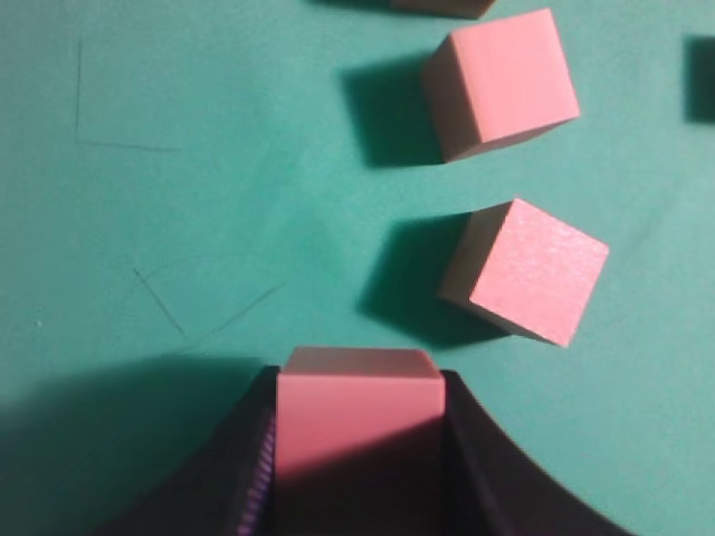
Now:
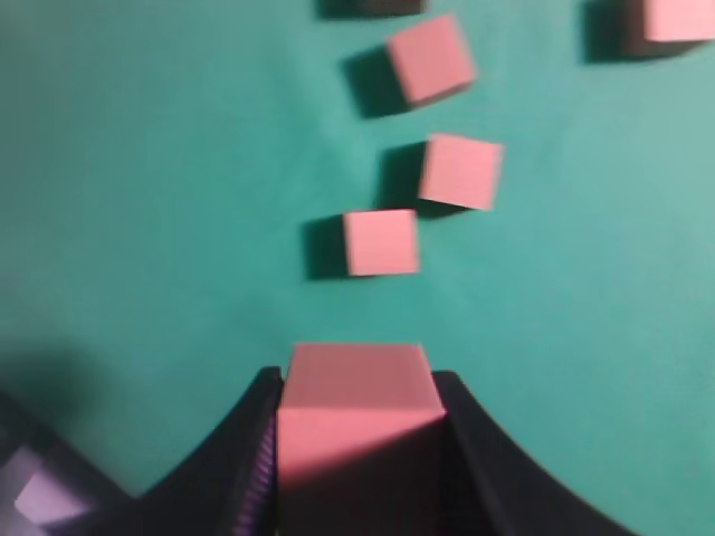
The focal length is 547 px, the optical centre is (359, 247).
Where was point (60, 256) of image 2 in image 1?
out of view
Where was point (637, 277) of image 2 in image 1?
out of view
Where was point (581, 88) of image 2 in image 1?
[682, 156]
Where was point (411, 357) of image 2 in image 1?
moved
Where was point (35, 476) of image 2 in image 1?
out of view
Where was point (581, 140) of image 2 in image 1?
[682, 229]
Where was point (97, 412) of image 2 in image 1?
out of view
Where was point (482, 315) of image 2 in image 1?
hidden
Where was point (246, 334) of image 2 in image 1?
out of view
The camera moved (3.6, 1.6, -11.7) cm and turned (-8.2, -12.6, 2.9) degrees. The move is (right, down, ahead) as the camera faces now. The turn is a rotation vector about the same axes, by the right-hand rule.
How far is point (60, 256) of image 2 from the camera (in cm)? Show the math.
Match in image 1: out of view, so can't triangulate
Depth by eye ≈ 29.3 cm
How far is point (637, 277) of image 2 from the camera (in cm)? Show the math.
Match in image 1: out of view, so can't triangulate
Depth by eye ≈ 27.8 cm
